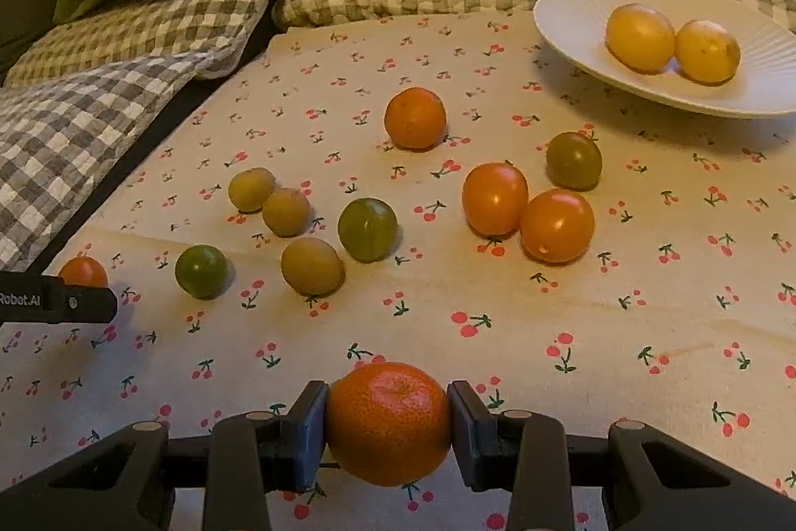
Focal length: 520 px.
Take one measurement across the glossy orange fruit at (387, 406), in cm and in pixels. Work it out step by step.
Physical span: about 3.3 cm
Endpoints: (387, 362), (387, 486)
Span in the image = 486 - 362 = 124 px
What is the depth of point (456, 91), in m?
0.342
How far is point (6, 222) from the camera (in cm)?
29.2
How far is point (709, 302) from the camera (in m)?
0.193
